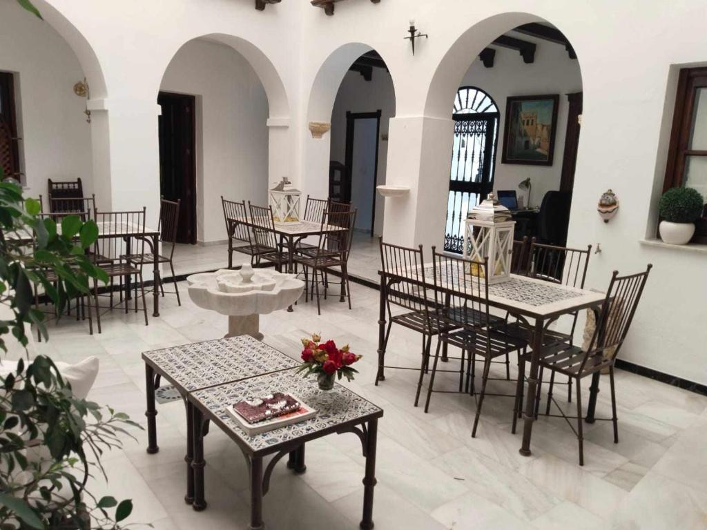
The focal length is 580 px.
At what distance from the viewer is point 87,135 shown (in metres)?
7.14

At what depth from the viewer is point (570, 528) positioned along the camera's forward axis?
7.95ft

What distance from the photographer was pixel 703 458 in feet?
9.73

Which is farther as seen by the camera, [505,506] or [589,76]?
[589,76]

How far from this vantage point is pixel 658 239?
4.04 m

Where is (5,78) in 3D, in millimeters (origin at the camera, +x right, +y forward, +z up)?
(-3934, 6523, 2109)

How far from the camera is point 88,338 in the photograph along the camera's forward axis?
446 cm

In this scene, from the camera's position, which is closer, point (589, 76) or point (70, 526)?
point (70, 526)

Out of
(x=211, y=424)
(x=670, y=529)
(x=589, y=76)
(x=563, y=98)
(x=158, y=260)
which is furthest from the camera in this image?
(x=563, y=98)

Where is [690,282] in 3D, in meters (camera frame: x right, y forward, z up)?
(2.23, 3.82, -0.12)

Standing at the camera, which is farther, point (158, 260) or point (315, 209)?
point (315, 209)

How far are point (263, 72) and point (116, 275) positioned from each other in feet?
11.3

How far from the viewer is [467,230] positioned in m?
3.51

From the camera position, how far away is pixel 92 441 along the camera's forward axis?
1.05 metres

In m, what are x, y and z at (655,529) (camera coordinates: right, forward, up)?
(1.25, 2.40, -1.10)

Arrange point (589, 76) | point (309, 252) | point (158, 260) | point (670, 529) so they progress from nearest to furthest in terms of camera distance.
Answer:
point (670, 529)
point (589, 76)
point (158, 260)
point (309, 252)

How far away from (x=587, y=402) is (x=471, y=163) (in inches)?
216

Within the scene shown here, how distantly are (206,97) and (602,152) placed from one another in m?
5.60

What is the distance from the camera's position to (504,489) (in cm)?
269

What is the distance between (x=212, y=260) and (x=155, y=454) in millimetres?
4559

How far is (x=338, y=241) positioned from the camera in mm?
5902

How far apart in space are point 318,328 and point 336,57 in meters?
3.41

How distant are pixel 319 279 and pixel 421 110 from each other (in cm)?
220
